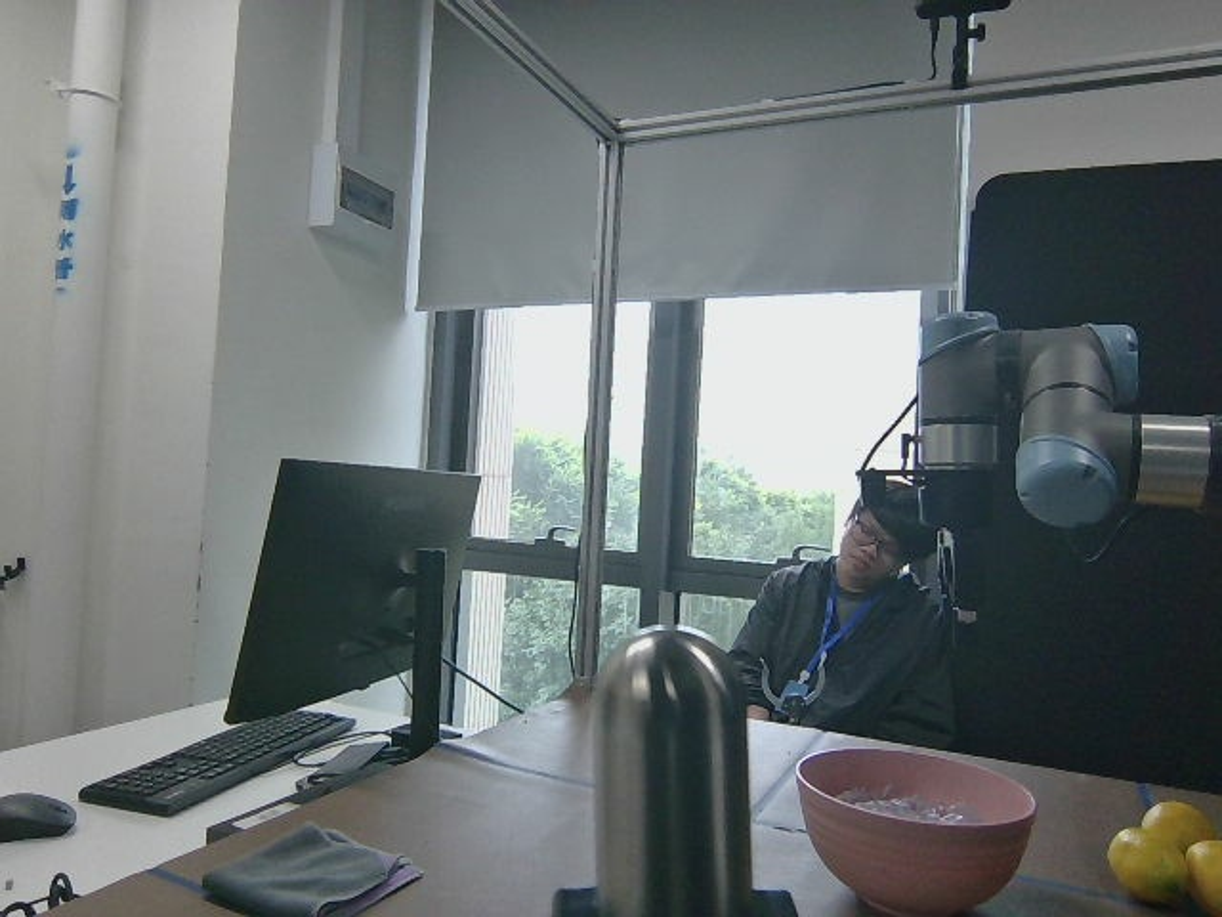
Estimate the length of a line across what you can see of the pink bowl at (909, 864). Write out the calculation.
Physical size ~ 17.0 cm
Edge pixels: (804, 817), (1023, 851)
Apparent size = sqrt((1023 - 804)**2 + (851 - 817)**2) = 222 px
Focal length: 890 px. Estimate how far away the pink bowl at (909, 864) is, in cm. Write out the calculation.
Depth = focal length * physical size / apparent size = 890 * 17.0 / 222 = 68.2 cm
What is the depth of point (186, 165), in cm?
234.8
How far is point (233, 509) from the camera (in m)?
2.399
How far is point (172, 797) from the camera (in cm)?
112.9
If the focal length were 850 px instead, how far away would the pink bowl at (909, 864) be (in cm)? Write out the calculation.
Depth = focal length * physical size / apparent size = 850 * 17.0 / 222 = 65.1 cm
